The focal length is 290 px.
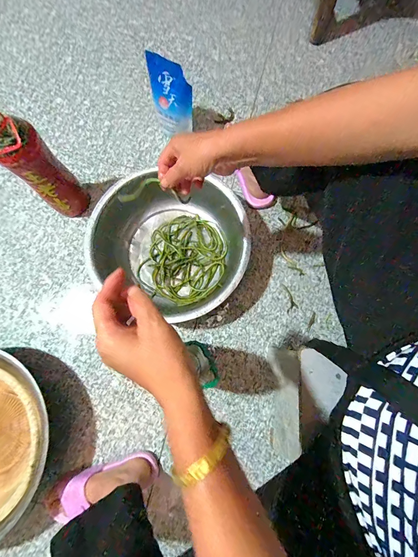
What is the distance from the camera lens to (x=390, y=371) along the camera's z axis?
31.5 cm

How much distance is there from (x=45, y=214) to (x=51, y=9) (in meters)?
0.652

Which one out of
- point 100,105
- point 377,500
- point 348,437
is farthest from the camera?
point 100,105

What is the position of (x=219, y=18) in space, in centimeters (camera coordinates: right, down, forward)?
(3.1, -75.0, 84.9)

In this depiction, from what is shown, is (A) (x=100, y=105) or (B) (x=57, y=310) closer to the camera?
(B) (x=57, y=310)

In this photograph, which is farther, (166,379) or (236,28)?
(236,28)

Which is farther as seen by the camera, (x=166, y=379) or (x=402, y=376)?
(x=402, y=376)

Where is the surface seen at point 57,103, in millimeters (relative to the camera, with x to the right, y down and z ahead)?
(-416, -480, 809)

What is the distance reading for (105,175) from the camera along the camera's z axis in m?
0.770

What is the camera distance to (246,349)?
67.5 cm

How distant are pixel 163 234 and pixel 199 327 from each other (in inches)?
9.56

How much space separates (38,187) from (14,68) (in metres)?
0.513

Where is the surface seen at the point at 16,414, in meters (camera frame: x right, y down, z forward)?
(-0.432, 0.305, 0.661)

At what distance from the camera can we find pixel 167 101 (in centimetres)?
68.8

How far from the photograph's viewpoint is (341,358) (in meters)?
0.386

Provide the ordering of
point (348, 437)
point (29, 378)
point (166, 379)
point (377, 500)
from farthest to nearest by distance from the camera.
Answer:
point (29, 378) > point (348, 437) > point (377, 500) > point (166, 379)

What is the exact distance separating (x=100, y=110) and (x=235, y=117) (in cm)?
37.0

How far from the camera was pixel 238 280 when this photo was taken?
598 mm

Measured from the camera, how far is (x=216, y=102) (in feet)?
2.654

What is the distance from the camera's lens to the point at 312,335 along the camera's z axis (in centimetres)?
67.8

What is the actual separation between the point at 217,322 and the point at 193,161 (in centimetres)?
42.0

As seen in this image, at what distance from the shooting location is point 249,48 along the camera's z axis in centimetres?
82.6

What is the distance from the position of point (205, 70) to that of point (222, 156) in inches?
25.70
